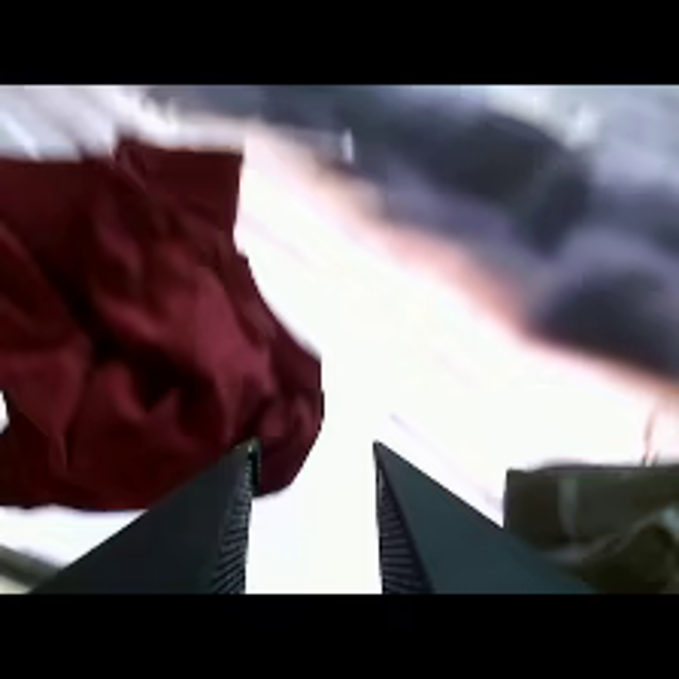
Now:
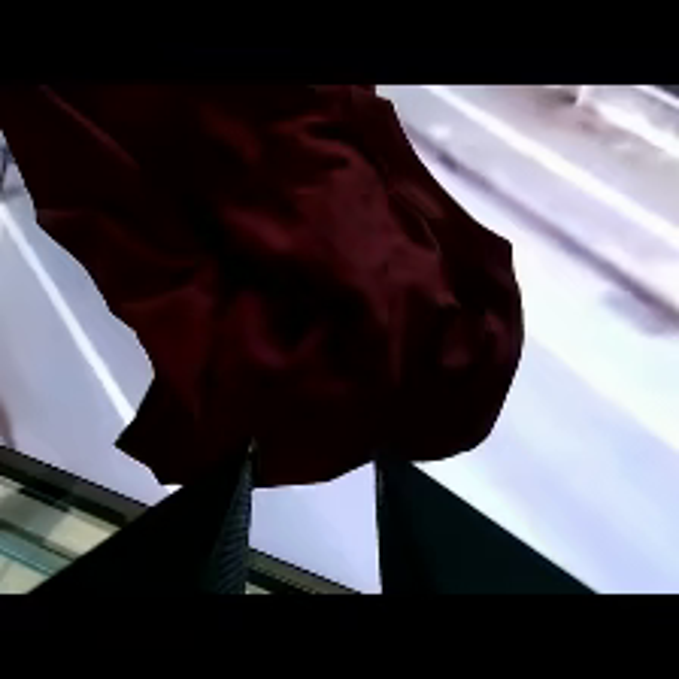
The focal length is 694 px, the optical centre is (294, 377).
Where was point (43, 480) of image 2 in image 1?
out of view
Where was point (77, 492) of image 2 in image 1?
out of view
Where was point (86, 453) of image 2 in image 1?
out of view
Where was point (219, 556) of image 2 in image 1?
on the gripper
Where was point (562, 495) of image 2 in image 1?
[339, 544]
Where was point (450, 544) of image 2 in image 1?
on the gripper
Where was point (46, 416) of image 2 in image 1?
out of view
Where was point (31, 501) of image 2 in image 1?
out of view
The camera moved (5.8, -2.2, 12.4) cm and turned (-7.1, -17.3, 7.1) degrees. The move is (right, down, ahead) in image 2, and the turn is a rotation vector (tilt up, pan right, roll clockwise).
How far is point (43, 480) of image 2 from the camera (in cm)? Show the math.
Same point in image 1: out of view, so can't triangulate
Depth ≈ 59.0 cm
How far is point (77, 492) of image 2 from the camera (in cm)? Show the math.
Same point in image 1: out of view, so can't triangulate
Depth ≈ 57.9 cm
